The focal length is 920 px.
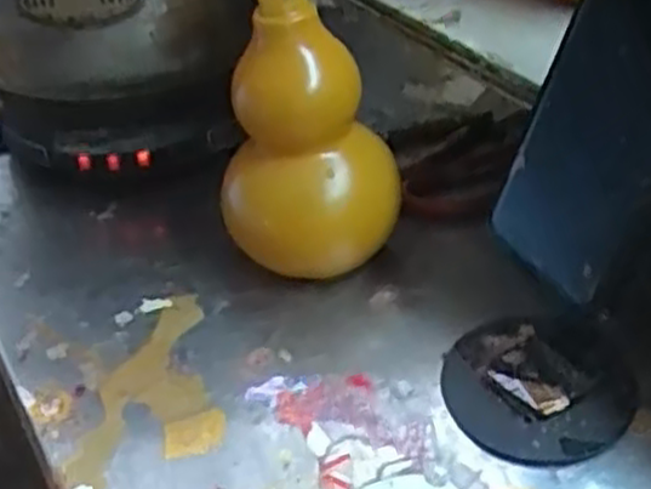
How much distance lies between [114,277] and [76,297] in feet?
0.086

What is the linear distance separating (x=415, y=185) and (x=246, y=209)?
0.140 m

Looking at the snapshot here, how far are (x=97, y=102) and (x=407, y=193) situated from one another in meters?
0.204

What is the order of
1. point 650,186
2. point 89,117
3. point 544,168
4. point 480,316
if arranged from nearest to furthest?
point 650,186 < point 544,168 < point 480,316 < point 89,117

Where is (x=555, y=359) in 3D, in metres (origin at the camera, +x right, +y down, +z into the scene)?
(0.112, 0.056, 0.446)

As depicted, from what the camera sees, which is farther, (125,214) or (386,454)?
(125,214)

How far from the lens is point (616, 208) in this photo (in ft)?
1.250

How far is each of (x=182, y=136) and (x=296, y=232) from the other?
0.130 meters

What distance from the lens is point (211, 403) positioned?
18.25 inches

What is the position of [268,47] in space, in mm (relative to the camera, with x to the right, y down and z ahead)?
(-29, -102, 475)

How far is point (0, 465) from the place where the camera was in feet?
3.422

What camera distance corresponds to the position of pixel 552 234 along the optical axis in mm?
411

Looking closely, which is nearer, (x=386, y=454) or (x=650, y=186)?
(x=650, y=186)

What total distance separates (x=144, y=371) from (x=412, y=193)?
207mm

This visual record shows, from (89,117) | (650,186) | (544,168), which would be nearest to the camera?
(650,186)

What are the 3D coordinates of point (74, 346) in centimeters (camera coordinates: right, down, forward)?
(-13.6, 5.5, 50.6)

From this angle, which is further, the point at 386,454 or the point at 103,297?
the point at 103,297

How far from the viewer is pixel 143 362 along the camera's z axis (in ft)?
1.638

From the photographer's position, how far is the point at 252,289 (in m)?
0.527

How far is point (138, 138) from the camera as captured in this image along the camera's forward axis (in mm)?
566

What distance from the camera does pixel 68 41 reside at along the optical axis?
0.513 m

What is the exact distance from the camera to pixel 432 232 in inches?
22.28

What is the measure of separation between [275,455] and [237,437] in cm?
2.4
